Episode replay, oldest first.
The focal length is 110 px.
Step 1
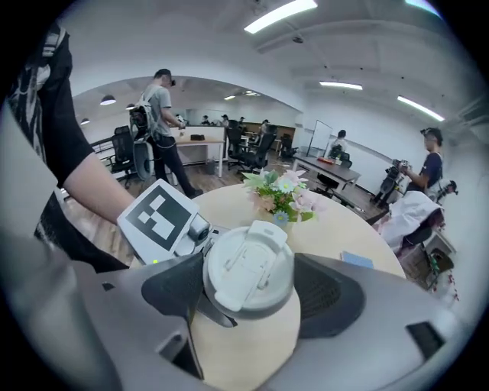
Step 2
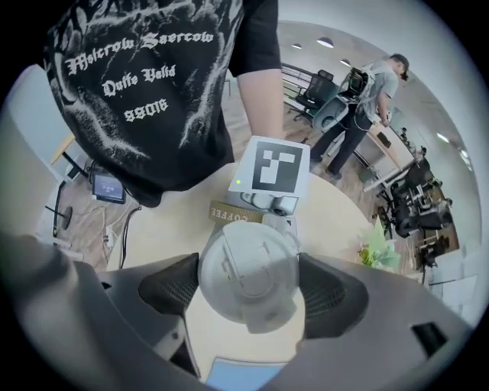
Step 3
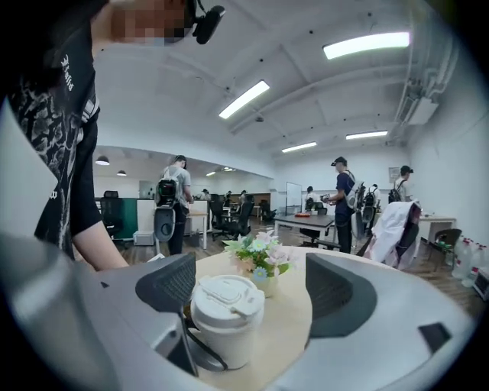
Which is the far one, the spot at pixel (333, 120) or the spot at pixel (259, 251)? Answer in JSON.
{"estimate": "spot at pixel (333, 120)"}
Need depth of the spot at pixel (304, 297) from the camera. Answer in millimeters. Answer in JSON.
{"estimate_mm": 283}
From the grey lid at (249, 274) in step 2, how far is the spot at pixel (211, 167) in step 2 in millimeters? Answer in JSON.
{"estimate_mm": 306}
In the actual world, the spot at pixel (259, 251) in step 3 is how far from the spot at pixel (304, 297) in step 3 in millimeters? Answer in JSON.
{"estimate_mm": 238}
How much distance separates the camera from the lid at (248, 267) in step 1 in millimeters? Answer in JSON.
{"estimate_mm": 75}
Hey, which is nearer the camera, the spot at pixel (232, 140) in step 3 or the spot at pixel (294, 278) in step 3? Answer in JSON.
{"estimate": "spot at pixel (294, 278) in step 3"}
